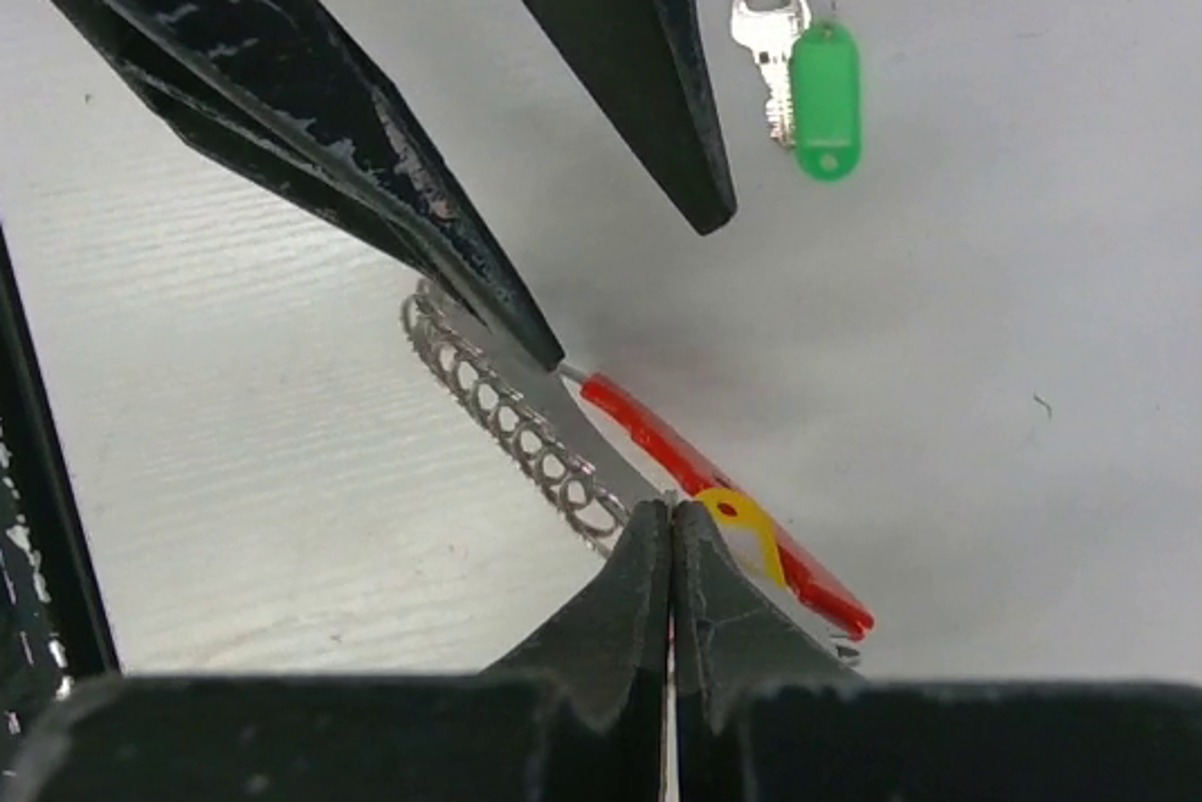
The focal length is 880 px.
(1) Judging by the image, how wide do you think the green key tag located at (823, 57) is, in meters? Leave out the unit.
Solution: 0.021
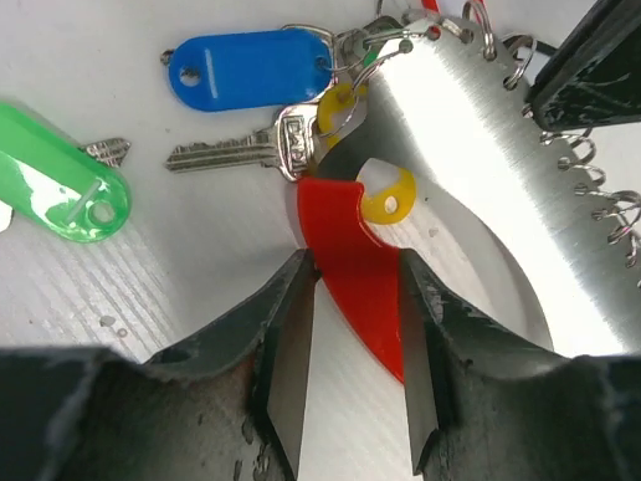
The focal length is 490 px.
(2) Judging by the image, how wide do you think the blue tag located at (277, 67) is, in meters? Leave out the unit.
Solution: 0.022
